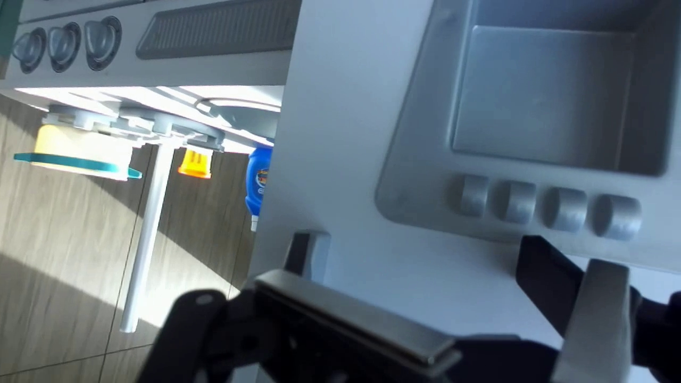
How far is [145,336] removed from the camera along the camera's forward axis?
177.3cm

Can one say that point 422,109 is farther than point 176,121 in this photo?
No

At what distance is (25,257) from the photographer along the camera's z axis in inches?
49.72

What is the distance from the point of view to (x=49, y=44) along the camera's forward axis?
49.0 centimetres

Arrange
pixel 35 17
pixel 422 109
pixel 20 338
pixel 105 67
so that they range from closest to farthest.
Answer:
pixel 422 109
pixel 105 67
pixel 35 17
pixel 20 338

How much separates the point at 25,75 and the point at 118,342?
150.0 centimetres

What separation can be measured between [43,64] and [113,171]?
172 millimetres

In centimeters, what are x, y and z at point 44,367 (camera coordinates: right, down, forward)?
(-106.8, 62.6, 140.1)

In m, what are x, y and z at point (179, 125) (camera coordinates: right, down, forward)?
(-0.229, -0.095, 0.547)

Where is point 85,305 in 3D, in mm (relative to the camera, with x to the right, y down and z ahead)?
(-981, 429, 1492)

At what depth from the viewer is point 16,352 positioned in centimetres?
130.5

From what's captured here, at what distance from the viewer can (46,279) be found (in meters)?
1.34

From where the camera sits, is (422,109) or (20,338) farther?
(20,338)

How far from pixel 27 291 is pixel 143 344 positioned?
615 mm

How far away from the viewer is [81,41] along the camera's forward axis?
0.46 metres

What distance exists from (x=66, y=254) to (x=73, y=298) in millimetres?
183

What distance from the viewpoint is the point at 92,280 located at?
1.49 metres

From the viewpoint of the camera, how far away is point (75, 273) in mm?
1429

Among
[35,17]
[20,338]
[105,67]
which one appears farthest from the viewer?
[20,338]

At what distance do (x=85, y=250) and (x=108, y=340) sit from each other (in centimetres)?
43.1

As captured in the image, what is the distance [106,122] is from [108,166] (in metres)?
0.07

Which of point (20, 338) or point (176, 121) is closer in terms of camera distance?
point (176, 121)

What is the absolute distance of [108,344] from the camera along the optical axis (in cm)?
161.4
